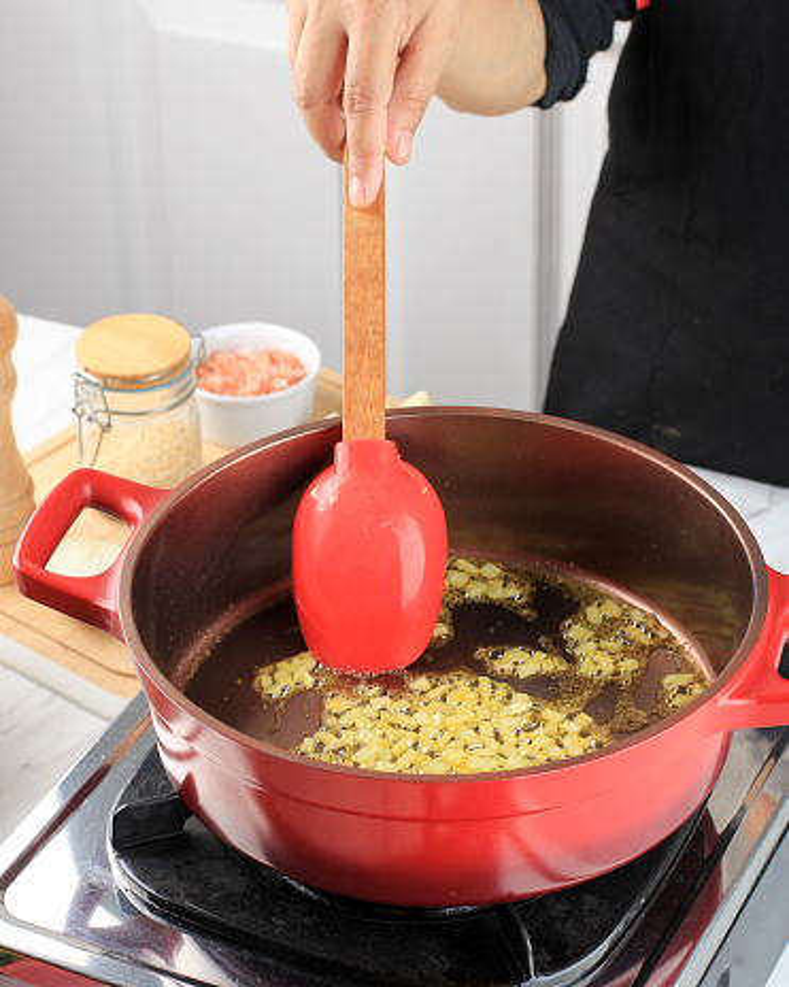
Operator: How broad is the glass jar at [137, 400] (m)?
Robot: about 0.069 m
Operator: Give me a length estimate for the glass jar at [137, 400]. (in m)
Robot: about 0.099 m
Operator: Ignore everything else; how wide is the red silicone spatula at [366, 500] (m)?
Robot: about 0.063 m
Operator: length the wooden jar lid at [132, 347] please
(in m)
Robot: about 0.064 m
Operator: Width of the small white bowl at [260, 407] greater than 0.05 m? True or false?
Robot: true
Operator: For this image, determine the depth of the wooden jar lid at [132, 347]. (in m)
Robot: about 1.102 m
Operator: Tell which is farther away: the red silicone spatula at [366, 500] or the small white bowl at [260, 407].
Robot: the small white bowl
